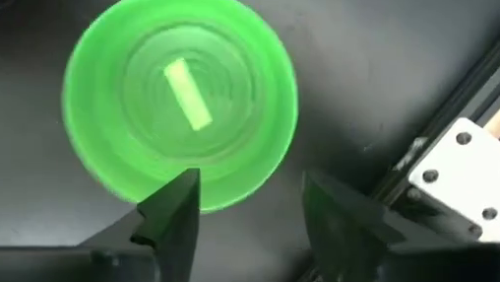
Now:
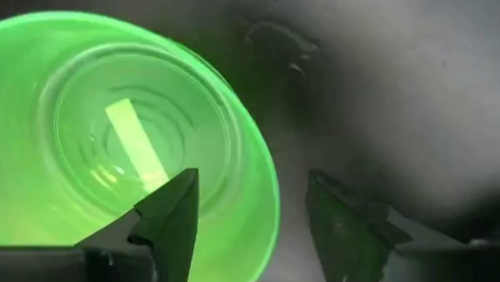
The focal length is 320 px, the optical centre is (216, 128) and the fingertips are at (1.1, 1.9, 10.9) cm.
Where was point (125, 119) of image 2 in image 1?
[178, 76]
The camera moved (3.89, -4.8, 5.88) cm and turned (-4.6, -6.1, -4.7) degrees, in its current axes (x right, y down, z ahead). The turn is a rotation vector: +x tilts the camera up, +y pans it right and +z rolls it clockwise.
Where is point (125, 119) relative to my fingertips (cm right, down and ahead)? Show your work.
In image 1: (178, 76)
Lens distortion: small
Without the rotation = (178, 76) rotated by (4.6, 6.1, 4.7) degrees = (217, 48)
Disparity in x = 217 − 125 = 92 px
Pixels from centre = 217 − 216 = 1 px
Depth = (focal length × move right − pixels from centre × move ahead) / disparity = (320 × 3.89 − 1 × 5.88) / 92 = (1244.8 − 5.88) / 92 = 1238.92 / 92 = 13.5 cm
Right of the camera = (x − centre x) × depth / focal length = (125 − 216) × 13.5 / 320 = -3.8 cm
Down from the camera = (y − centre y) × depth / focal length = (119 − 128) × 13.5 / 320 = -0.4 cm
From the fingertips = (right, down, depth) − fingertips = (-3.8, -0.4, 13.5) − (1.1, 1.9, 10.9) = (-4.9, -2.3, 2.6) cm
Between the fingers? no
